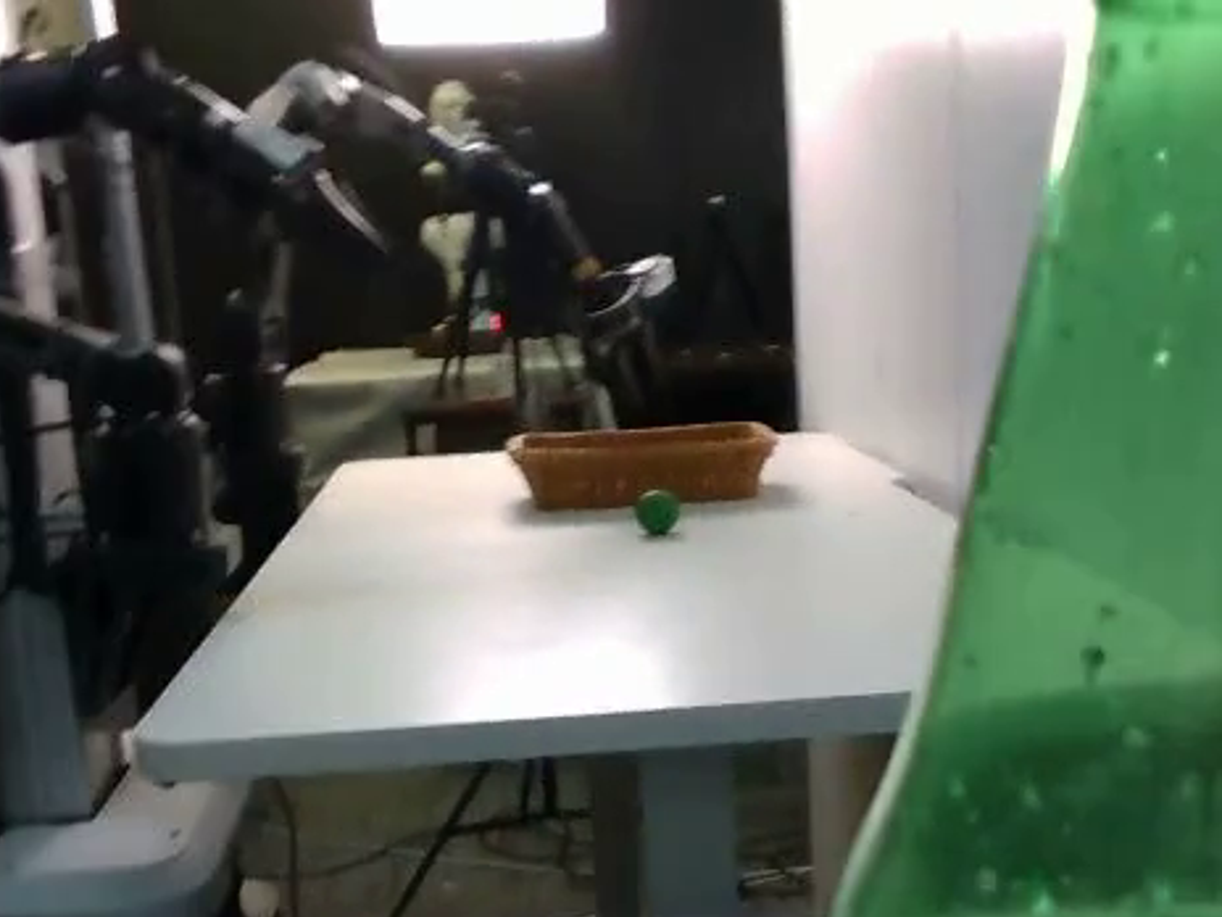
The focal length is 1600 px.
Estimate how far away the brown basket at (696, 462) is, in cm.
171.8
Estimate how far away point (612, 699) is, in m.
0.98
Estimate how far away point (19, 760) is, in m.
1.49
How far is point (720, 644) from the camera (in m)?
1.10
